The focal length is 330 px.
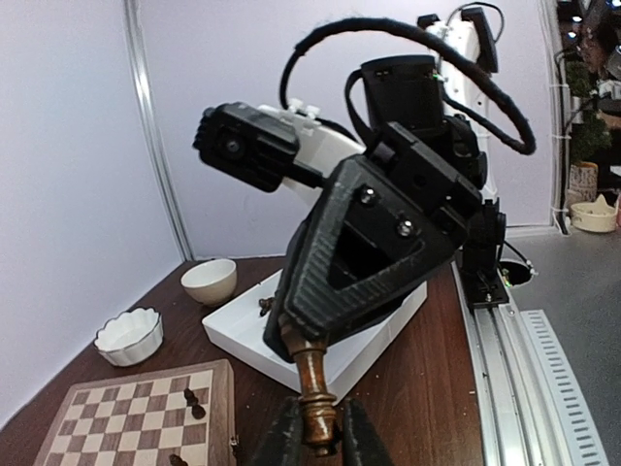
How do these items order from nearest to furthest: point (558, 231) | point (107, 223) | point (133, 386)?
point (133, 386)
point (558, 231)
point (107, 223)

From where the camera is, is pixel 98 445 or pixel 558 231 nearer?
pixel 98 445

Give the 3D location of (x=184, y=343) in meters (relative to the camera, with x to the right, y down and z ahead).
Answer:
(-0.235, 0.175, 0.521)

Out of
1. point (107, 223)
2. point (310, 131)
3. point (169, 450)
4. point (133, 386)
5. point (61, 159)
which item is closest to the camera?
point (310, 131)

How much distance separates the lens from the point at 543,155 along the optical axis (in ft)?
1.979

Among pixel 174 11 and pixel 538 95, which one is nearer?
pixel 538 95

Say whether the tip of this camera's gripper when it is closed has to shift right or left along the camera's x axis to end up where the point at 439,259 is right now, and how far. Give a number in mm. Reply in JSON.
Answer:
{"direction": "right", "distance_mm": 49}

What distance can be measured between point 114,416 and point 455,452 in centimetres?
41.1

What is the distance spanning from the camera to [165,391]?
0.374 m

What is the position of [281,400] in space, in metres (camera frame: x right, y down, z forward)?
(-0.047, 0.196, 0.374)

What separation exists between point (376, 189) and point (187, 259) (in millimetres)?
906

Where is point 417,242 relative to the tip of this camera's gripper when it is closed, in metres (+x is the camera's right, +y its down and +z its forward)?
(0.041, -0.053, 0.042)

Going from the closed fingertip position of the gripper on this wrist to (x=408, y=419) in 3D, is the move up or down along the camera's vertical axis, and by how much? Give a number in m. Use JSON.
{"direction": "down", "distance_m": 0.140}

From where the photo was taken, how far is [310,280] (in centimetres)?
10.6

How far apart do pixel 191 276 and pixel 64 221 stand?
1.031ft

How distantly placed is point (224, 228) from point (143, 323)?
39.3 cm

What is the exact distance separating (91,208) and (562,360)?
911 mm

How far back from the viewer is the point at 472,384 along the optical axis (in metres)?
0.332

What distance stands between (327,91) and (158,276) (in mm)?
645

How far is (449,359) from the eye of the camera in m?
0.382

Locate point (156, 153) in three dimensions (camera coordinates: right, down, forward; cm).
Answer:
(-46.3, -25.3, 82.9)

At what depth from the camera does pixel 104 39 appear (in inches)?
24.51

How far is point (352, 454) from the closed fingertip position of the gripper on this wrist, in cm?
3.0

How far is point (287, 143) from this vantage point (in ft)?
0.524

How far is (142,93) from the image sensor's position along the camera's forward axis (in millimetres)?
765

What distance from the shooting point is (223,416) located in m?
0.330

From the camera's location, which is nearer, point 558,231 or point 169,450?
point 169,450
